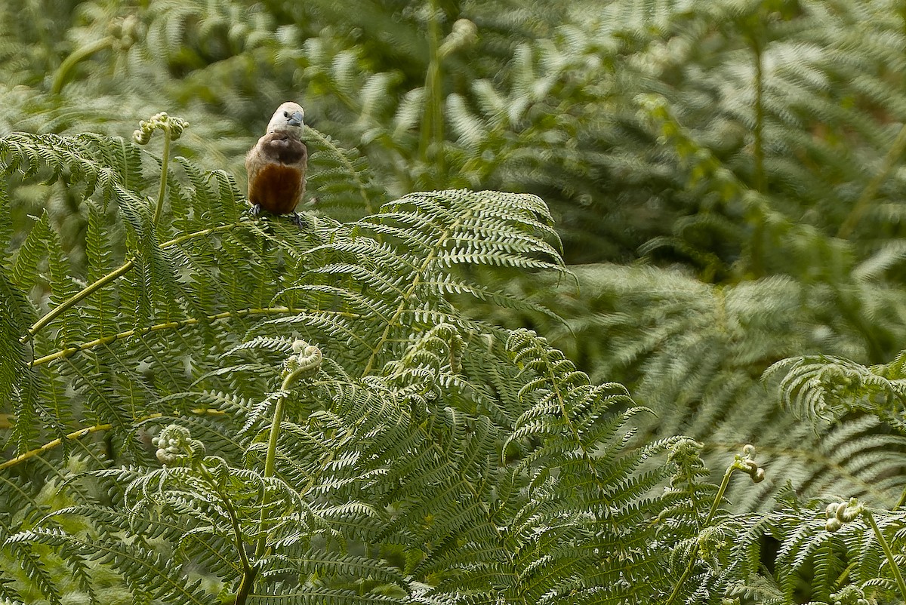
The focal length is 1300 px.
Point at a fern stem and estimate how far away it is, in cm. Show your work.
Position in the image: (172, 326)
Endpoints: (28, 364), (357, 315)
Apparent size = sqrt((357 - 28)^2 + (364 - 315)^2) = 333 px
Real size: about 25.0 cm
Depth = focal length * real size / apparent size = 1300 * 25.0 / 333 = 97.6 cm
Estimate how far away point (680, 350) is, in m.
1.369
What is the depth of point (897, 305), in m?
1.379
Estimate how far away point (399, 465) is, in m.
0.876
